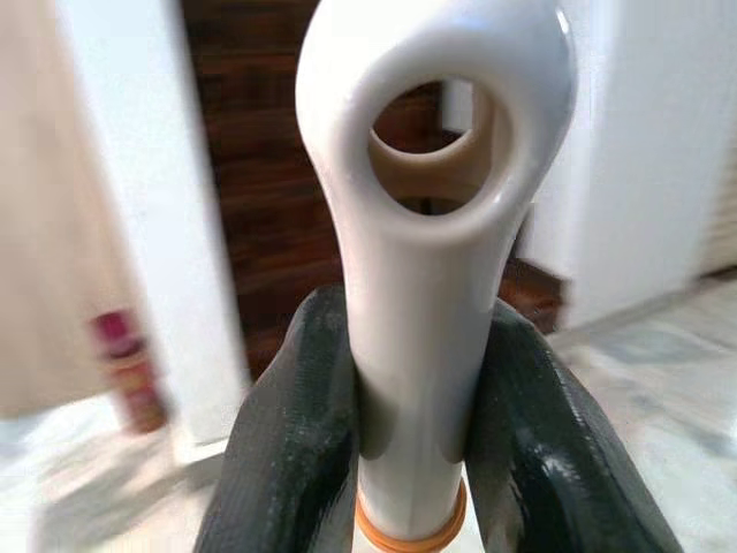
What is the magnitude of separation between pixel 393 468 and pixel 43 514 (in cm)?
122.3

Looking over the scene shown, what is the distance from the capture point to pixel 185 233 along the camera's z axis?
807 millimetres

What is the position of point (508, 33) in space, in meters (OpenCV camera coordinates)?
(0.018, -0.033, 0.063)

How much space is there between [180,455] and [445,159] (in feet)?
3.433

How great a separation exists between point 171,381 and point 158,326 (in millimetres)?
116

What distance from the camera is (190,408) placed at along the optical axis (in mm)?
914

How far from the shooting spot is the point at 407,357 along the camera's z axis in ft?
0.206

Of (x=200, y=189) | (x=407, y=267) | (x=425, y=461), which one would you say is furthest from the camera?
(x=200, y=189)

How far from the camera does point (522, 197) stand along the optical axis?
0.202ft

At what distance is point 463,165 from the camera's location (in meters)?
0.064

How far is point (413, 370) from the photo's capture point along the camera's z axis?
64 millimetres

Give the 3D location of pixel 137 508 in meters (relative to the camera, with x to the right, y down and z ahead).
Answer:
(-0.490, 0.484, 0.971)

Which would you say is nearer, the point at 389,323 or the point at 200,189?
the point at 389,323

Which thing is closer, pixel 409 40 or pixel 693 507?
pixel 409 40

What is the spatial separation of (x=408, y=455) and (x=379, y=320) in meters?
0.028

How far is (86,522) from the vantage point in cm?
94.8

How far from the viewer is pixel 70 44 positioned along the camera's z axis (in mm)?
675

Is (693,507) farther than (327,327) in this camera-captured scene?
Yes

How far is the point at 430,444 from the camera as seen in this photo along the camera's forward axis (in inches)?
2.93

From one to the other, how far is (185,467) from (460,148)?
1.049 metres

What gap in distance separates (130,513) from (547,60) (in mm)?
1162

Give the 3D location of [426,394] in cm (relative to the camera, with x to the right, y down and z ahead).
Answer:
(0.8, 1.7, 6.6)

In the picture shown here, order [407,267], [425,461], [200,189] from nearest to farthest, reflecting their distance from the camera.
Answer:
[407,267]
[425,461]
[200,189]
